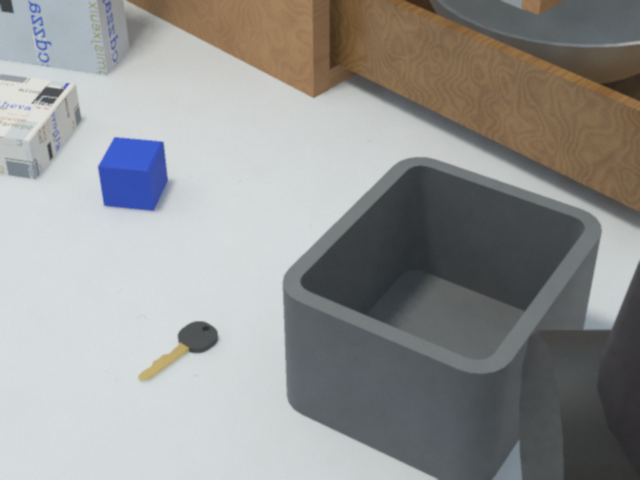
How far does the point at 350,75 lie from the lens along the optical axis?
2.577ft

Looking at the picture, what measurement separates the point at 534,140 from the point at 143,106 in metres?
0.259

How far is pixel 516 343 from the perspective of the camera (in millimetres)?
479

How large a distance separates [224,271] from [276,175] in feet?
0.307

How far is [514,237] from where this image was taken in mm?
573

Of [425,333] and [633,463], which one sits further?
[425,333]

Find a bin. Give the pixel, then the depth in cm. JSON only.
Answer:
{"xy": [444, 291], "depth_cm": 60.9}

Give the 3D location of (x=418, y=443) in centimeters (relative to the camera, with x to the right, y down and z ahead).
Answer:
(4.4, 9.0, 50.8)

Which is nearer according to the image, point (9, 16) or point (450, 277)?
point (450, 277)

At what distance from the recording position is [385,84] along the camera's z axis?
0.746 metres

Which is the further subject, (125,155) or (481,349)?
(125,155)

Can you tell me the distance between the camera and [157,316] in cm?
60.0

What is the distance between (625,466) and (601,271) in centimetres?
29.6

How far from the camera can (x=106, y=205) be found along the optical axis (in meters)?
0.672

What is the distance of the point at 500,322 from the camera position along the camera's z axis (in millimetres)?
590

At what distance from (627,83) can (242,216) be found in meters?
0.271

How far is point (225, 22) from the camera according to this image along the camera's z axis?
79.9 centimetres

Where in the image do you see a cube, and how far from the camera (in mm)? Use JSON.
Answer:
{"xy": [133, 173], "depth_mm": 654}

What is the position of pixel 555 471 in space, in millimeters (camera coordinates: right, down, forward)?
(72, 71, 352)
